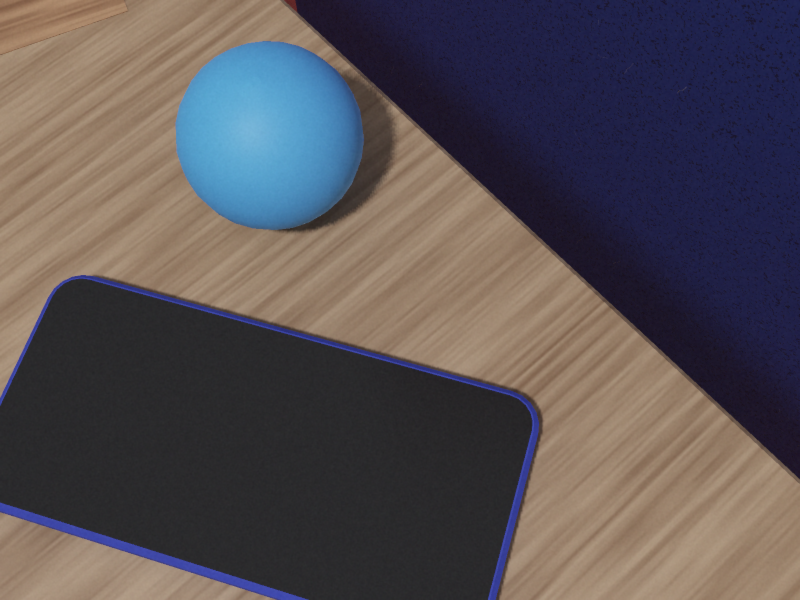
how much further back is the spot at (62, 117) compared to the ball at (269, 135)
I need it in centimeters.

6.8 centimeters

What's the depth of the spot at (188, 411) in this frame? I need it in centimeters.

29.4 centimeters

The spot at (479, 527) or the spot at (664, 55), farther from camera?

the spot at (664, 55)

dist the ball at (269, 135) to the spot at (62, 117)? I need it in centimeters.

10.6 centimeters

